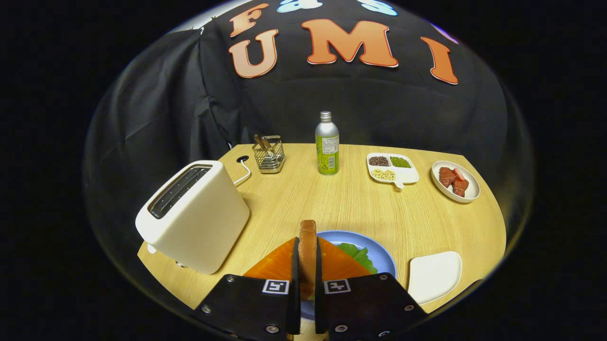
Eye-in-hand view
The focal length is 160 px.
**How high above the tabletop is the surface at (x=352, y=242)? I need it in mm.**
17 mm

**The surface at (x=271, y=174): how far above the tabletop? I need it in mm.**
0 mm

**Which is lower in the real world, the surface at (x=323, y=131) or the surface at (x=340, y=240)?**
the surface at (x=340, y=240)

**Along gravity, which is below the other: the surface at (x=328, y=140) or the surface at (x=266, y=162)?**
the surface at (x=266, y=162)

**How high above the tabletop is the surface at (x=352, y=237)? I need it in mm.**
27 mm

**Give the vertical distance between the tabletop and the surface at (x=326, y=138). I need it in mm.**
129 mm

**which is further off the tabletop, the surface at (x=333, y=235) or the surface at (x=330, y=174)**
the surface at (x=333, y=235)

